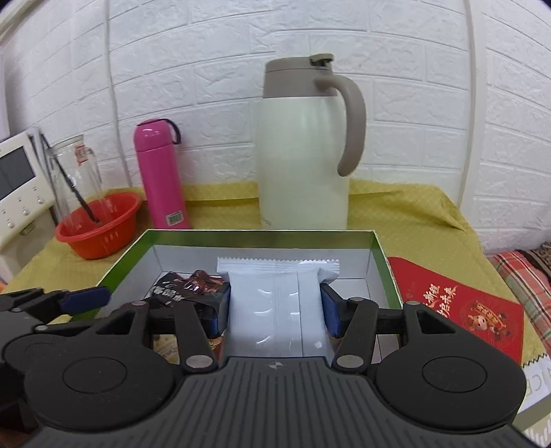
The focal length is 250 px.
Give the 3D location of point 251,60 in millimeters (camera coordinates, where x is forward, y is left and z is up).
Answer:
(347, 40, 257)

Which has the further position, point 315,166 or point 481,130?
point 481,130

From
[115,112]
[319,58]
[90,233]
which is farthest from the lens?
[115,112]

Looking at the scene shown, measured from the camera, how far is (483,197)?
16.02 inches

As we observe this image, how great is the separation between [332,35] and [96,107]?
1.539 ft

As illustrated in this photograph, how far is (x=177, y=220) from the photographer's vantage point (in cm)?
40.4

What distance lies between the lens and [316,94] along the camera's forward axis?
26.9 centimetres

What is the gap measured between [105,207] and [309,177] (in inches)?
14.21

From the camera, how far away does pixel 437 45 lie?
0.289m

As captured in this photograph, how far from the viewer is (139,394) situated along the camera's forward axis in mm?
40

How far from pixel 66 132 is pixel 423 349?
2.266 ft

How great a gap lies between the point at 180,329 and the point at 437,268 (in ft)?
1.105

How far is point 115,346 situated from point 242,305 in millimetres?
77

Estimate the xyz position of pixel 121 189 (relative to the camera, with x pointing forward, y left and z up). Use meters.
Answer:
(0.473, 0.334, 0.072)

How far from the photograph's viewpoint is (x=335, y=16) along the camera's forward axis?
0.296 meters

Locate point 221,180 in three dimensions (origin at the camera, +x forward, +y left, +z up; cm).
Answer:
(45.3, 10.0, 7.8)

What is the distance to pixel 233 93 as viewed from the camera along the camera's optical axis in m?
0.377

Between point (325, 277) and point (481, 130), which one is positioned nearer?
point (325, 277)

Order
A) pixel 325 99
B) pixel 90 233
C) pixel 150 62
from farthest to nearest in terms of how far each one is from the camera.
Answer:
pixel 150 62
pixel 90 233
pixel 325 99

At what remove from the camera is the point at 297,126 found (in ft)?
0.934

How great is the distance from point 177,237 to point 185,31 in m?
0.342

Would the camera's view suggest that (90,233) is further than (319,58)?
Yes

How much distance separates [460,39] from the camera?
0.271 metres
